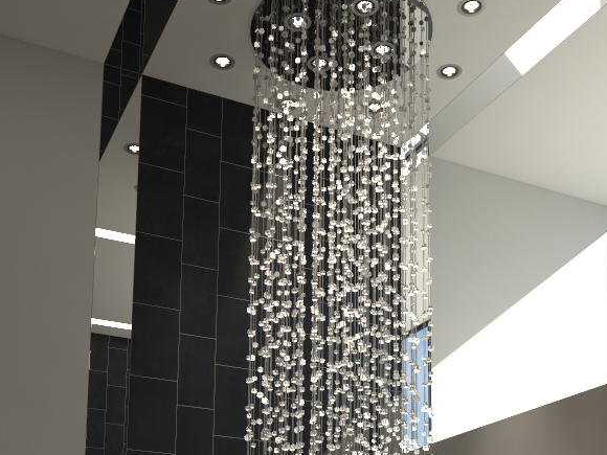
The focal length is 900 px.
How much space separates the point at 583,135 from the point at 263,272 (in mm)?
3068

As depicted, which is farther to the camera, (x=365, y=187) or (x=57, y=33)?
(x=57, y=33)

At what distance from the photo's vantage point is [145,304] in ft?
22.6

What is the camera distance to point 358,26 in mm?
7121

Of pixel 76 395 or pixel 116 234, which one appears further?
pixel 116 234

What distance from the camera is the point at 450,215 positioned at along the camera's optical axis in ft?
28.0

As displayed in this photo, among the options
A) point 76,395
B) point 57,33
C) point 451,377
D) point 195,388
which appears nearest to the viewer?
point 76,395

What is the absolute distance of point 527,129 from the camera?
8.27m

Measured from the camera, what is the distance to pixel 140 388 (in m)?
6.60

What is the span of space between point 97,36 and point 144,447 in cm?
300

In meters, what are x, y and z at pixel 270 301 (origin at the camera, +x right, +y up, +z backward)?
(-0.24, -0.53, -6.75)

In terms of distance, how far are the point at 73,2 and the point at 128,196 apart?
1299 mm

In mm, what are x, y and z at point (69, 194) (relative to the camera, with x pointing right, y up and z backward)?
(-1712, 225, -6985)

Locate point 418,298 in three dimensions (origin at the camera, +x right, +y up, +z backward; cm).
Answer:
(100, -60, -803)

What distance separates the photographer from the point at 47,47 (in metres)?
7.38

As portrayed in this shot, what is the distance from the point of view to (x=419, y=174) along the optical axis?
8.54 metres

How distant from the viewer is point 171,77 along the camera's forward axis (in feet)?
25.2

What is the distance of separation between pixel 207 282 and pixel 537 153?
10.9ft

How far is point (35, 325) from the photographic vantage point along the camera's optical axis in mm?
6460

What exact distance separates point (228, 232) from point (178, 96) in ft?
3.70

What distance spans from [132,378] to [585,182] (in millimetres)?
4850

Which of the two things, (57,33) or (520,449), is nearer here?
(520,449)

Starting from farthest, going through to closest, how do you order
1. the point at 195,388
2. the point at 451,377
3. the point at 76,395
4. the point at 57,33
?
the point at 451,377, the point at 57,33, the point at 195,388, the point at 76,395
